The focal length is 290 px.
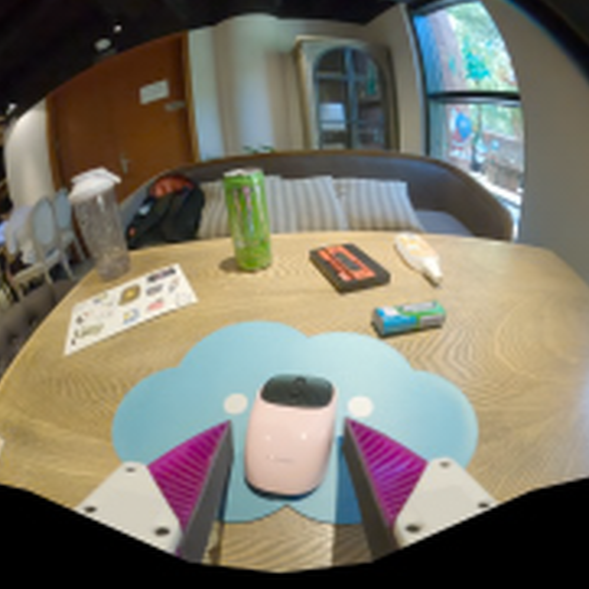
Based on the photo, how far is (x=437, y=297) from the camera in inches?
13.73

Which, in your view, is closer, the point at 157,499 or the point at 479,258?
the point at 157,499

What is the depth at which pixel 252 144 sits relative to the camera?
2516mm

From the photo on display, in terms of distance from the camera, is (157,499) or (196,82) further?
(196,82)

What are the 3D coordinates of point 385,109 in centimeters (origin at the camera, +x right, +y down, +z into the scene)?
(89.6, -180.7, 220.5)

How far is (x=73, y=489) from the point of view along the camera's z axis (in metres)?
0.137

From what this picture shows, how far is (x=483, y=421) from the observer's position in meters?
0.187

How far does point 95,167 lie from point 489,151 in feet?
12.330

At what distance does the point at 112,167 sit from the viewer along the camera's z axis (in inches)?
98.35

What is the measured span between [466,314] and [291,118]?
9.151 feet

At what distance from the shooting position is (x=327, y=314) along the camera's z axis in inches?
13.05

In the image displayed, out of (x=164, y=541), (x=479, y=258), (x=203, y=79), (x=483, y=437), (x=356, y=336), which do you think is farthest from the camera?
(x=203, y=79)

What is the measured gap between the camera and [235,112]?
91.85 inches

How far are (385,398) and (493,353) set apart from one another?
0.149 meters

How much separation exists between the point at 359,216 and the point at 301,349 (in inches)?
38.72

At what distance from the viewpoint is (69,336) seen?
32.4 cm

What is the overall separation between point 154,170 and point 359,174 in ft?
7.809

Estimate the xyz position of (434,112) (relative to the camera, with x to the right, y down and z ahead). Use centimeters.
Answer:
(114.4, -149.6, 171.8)

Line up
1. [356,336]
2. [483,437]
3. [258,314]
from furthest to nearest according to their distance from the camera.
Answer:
[258,314]
[356,336]
[483,437]

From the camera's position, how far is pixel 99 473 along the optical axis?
158mm

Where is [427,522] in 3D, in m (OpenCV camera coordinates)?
(0.041, 0.066, 0.056)

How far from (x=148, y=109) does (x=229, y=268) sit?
3.072 metres

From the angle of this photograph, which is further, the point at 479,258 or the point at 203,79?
the point at 203,79
